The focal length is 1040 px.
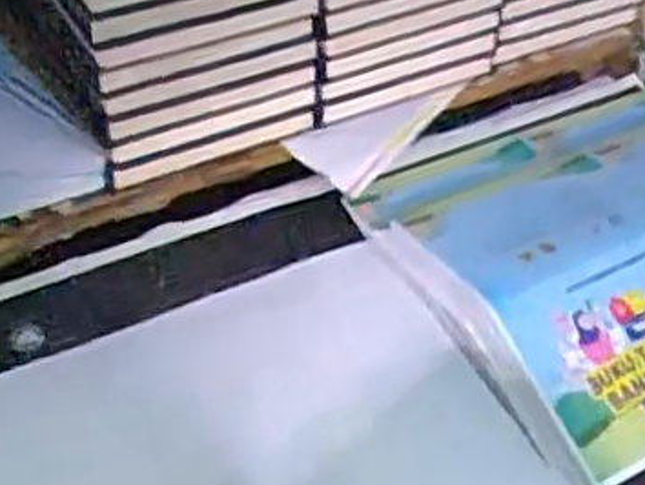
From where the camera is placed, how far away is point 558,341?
597mm

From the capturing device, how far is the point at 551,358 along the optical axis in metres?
0.592

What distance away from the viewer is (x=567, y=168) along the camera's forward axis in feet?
2.392

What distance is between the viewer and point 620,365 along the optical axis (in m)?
0.596

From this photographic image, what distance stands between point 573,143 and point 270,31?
0.251 m

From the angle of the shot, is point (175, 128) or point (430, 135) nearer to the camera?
point (175, 128)

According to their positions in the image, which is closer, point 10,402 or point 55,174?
point 10,402

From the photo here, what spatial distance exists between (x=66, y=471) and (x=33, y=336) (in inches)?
4.03

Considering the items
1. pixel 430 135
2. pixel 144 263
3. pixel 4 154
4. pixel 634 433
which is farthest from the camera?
pixel 430 135

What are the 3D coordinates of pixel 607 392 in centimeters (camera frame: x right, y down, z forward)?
(15.9, 8.3, 58.6)

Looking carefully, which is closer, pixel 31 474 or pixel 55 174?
pixel 31 474

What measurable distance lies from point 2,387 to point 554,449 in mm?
312

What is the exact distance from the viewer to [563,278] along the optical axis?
0.619m

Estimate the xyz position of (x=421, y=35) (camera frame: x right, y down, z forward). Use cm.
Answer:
(7.3, -15.3, 75.7)

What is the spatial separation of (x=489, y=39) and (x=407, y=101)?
0.278 ft

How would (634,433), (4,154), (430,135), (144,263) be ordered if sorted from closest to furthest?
(634,433) → (4,154) → (144,263) → (430,135)

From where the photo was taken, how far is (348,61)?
0.733m

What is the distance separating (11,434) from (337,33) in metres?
0.331

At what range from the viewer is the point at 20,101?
62.0 centimetres

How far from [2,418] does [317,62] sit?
0.307m

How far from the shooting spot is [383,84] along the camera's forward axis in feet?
2.495

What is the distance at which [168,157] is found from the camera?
69.7 cm

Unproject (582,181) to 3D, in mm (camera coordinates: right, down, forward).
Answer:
(175, -41, 695)
